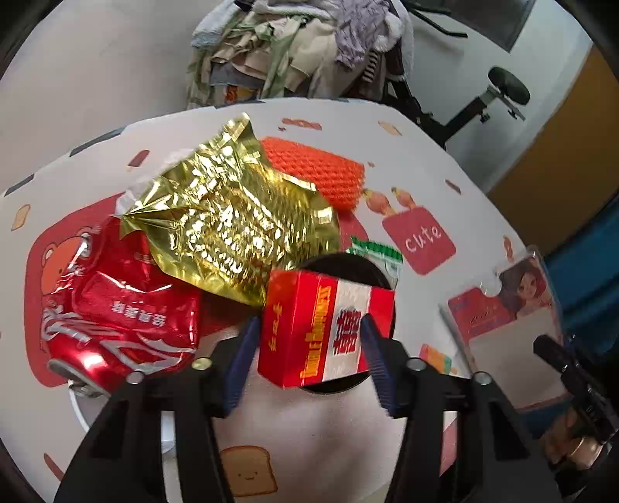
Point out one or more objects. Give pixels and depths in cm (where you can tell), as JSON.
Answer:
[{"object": "gold foil wrapper", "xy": [228, 217], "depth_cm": 11.5}, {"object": "black dish", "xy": [348, 267], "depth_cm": 15.2}, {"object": "red cigarette box", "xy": [325, 329], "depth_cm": 11.3}, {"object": "green-and-white wrapper", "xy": [377, 252], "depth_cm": 18.1}, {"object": "crushed red can", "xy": [116, 321]}, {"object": "orange foam net", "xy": [313, 170]}]

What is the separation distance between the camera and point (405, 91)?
2.665ft

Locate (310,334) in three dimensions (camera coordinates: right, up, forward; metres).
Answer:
(0.001, -0.036, 0.108)

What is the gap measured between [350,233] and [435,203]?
0.167 m

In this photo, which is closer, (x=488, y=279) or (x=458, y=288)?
(x=458, y=288)

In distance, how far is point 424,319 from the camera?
0.203 meters

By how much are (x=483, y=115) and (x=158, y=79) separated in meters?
1.341

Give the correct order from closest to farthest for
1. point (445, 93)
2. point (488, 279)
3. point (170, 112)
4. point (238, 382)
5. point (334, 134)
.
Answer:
point (238, 382) < point (488, 279) < point (334, 134) < point (170, 112) < point (445, 93)

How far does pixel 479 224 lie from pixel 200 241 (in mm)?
394

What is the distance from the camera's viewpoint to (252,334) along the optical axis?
10.2cm

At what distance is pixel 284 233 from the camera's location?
5.27 inches

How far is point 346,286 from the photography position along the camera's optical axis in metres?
0.121

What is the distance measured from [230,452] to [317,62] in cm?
74.4

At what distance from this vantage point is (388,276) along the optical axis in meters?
0.172

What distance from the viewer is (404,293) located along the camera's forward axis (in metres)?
0.212

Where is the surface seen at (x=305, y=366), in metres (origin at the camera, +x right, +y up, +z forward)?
(-0.001, -0.053, 0.106)

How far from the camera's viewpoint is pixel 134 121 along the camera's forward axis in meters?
0.664

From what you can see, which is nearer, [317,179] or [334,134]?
[317,179]
